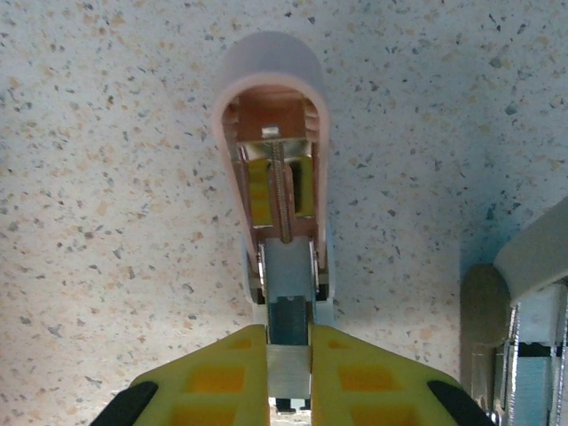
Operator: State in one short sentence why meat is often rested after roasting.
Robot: Resting helps the meat keep its juices when it is cut.
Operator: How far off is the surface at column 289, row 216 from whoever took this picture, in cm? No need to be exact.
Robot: approx. 9 cm
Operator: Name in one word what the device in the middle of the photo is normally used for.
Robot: Stapling
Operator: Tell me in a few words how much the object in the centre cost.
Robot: Can't tell from the photo.
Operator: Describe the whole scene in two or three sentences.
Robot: A pale, speckled surface is seen from above, with an opened stapler in the middle that has a pinkish top cover. Yellow gripper fingers with orange sections reach in from the bottom edge and meet at the stapler's lower end. Part of another similar device is visible at the right edge.
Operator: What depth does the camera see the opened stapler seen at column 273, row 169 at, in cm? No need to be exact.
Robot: approx. 8 cm
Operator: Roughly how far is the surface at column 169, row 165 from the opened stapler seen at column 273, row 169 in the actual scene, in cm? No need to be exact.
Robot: approx. 6 cm
